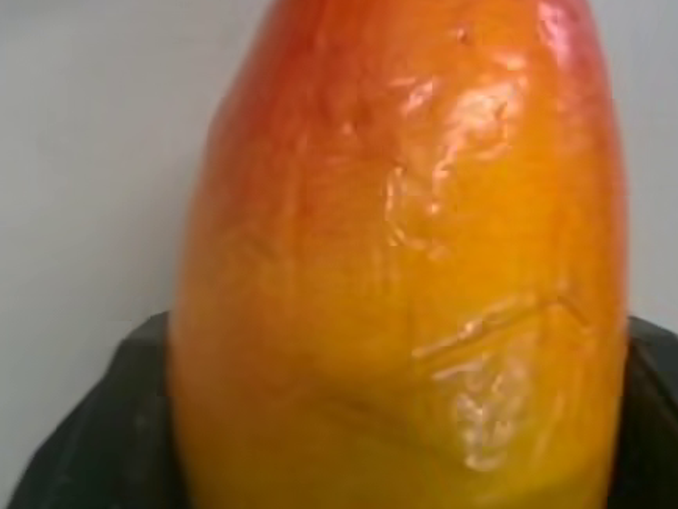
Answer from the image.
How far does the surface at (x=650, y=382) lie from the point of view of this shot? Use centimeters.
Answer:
6.7 cm.
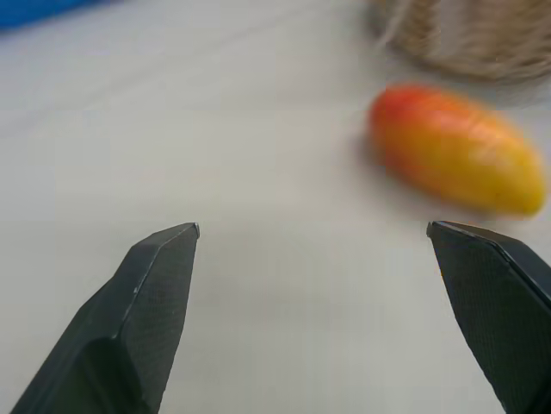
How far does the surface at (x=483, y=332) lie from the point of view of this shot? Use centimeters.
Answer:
7.5 cm.
